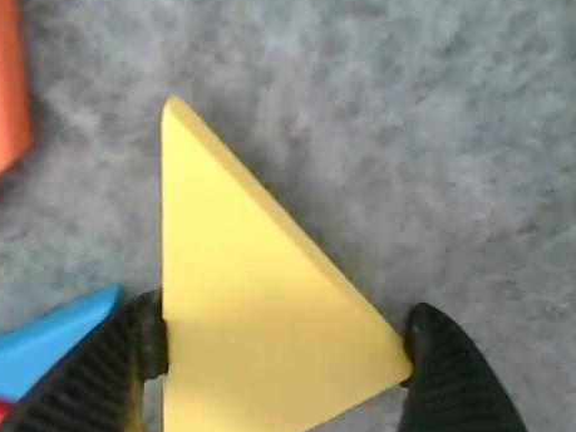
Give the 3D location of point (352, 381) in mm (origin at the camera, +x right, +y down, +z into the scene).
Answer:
(13, 33, 112)

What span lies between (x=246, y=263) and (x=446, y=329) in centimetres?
4.0

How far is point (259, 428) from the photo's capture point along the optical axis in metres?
0.119

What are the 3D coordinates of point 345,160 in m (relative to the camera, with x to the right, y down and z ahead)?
(0.011, -0.010, 0.105)

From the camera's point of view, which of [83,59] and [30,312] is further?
[30,312]

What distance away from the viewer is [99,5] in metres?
0.092

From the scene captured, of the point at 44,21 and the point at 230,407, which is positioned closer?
the point at 44,21

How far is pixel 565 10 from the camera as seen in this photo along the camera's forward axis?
0.309 feet

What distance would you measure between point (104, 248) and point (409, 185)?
61 millimetres

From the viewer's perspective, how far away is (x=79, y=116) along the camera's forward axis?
100 mm

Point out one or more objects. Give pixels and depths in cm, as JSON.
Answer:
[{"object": "yellow triangle", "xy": [232, 284], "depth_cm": 10.4}]

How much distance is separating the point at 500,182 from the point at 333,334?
0.138 feet

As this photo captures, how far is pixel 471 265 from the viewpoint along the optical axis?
0.116 metres

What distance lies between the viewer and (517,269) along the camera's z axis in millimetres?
116

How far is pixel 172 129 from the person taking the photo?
0.093m

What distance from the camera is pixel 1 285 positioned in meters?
0.118

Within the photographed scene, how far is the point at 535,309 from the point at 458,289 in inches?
0.68
